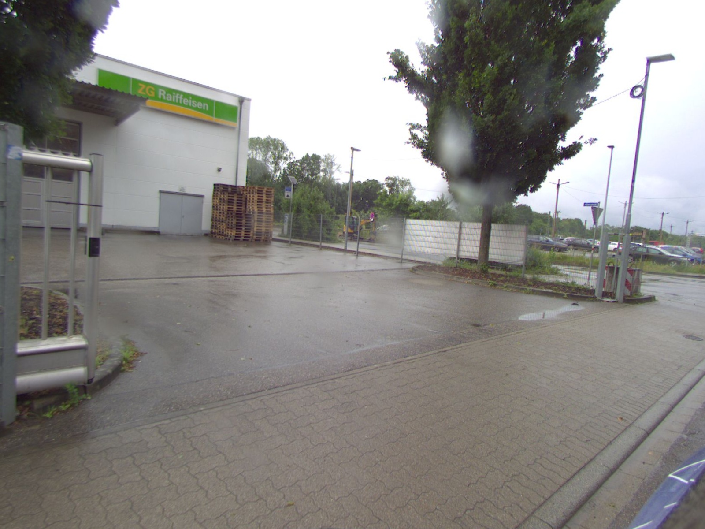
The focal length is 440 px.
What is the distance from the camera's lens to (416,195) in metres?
44.2

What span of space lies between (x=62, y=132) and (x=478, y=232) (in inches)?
504

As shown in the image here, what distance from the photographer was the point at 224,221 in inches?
903

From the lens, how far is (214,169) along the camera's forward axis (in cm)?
2483

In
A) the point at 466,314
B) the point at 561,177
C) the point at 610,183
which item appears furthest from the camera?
the point at 561,177

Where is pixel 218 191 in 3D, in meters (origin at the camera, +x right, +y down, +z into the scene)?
(-7.27, -3.83, 23.41)

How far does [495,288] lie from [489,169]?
11.1 feet

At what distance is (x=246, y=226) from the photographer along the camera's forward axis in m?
23.5

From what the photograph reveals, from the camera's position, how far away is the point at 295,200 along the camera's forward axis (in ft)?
95.0

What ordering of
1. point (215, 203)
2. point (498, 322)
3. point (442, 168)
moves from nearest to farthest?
point (498, 322) → point (442, 168) → point (215, 203)

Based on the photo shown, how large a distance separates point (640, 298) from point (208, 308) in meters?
10.7

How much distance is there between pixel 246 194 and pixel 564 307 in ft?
60.3

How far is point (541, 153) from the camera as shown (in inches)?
517

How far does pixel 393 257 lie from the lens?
62.5ft

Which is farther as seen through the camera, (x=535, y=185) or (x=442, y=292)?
(x=535, y=185)

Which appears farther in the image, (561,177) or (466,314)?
(561,177)

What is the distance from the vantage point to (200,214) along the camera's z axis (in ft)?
80.3

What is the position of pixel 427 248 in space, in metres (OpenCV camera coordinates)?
(2.85, -0.58, 16.89)

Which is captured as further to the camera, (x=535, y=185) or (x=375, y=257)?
(x=375, y=257)

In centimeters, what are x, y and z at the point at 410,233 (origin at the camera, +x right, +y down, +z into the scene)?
(229, -118, 1746)

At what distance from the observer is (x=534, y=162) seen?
14.6 metres

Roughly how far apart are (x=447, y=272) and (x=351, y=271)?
9.86 ft

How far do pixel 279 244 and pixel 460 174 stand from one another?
1153cm
